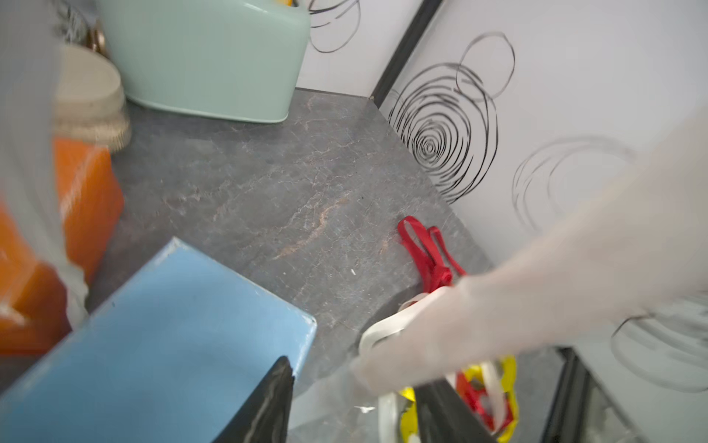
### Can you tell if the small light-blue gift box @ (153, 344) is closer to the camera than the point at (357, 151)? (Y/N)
Y

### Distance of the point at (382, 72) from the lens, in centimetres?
about 67.0 centimetres

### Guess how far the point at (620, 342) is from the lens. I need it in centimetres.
about 45.3 centimetres

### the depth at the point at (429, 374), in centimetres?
about 8.3 centimetres

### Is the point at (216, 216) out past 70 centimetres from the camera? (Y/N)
N

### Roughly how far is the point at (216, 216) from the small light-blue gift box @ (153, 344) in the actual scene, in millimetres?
about 172 millimetres

